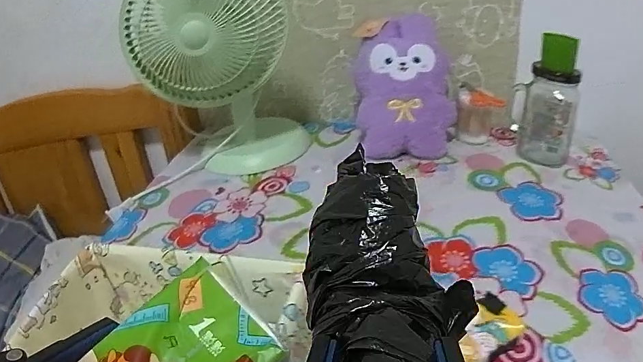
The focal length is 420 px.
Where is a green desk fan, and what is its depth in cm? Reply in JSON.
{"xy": [207, 37], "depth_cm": 39.6}
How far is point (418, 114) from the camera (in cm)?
54.4
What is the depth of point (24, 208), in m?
0.797
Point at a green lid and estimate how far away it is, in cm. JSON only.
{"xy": [558, 52], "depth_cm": 47.4}
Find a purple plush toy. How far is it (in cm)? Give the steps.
Location: (403, 95)
Edges: (357, 90), (448, 85)
Span in the image = √((448 - 357)² + (90 - 85)²) = 91 px
Physical span ≈ 12.7 cm
Distance = focal length × physical span / span in the image = 420 × 12.7 / 91 = 58.6 cm
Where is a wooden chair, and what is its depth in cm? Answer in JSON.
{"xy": [47, 146], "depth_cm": 68.7}
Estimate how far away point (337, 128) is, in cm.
66.8
